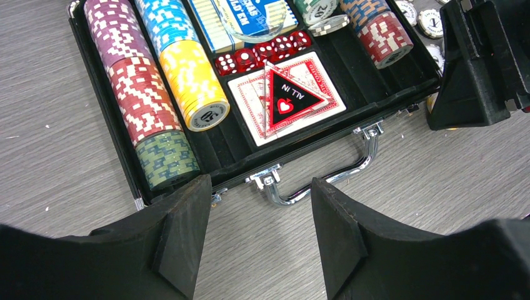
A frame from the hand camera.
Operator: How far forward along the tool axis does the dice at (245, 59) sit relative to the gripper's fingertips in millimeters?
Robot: 141 millimetres
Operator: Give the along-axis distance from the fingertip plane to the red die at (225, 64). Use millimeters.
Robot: 133 millimetres
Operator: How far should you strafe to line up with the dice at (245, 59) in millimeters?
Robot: 14 millimetres left
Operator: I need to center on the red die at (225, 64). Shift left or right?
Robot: Left
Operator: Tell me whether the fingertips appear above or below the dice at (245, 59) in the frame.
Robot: Below
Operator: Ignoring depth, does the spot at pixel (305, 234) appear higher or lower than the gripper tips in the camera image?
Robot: Lower
